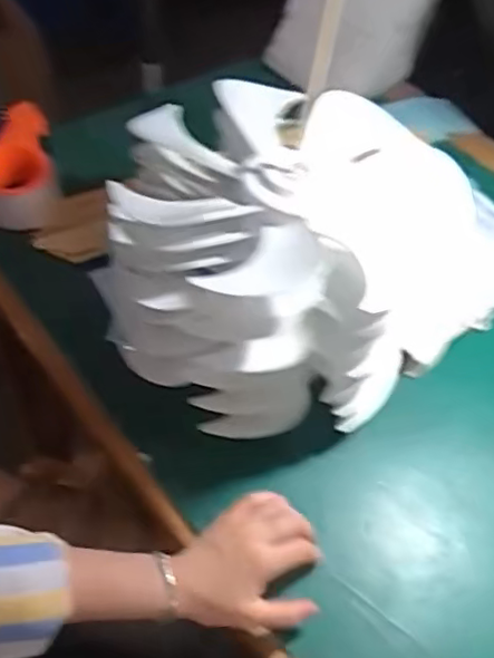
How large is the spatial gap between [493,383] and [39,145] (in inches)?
22.45

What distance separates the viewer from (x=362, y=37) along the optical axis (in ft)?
3.03

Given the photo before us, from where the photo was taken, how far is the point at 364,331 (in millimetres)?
510

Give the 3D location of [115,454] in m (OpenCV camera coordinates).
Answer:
(-0.122, 0.117, 0.619)

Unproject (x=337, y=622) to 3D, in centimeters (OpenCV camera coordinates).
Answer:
(7.3, 23.7, 52.4)

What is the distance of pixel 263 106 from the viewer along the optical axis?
65.8 cm

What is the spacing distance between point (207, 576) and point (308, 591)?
91 millimetres

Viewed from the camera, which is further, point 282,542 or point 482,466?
point 482,466

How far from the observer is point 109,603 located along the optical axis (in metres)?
0.47

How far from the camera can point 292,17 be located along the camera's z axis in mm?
962

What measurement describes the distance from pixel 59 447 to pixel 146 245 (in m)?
0.64

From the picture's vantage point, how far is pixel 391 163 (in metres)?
0.62

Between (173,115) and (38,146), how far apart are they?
265 millimetres

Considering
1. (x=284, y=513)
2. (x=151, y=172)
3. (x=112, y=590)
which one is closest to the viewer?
(x=112, y=590)

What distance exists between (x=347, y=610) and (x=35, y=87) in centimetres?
94.5

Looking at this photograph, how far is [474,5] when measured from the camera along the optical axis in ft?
3.39

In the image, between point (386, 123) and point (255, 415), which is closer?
point (255, 415)

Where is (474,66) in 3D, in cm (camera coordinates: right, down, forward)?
(36.4, -41.5, 115.8)

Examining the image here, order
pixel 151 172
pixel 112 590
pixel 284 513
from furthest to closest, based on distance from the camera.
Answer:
pixel 151 172 → pixel 284 513 → pixel 112 590

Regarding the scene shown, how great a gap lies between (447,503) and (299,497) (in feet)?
0.46

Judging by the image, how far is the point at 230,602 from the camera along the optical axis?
1.604ft

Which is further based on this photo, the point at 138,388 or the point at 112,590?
the point at 138,388

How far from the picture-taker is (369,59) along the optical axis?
3.142ft
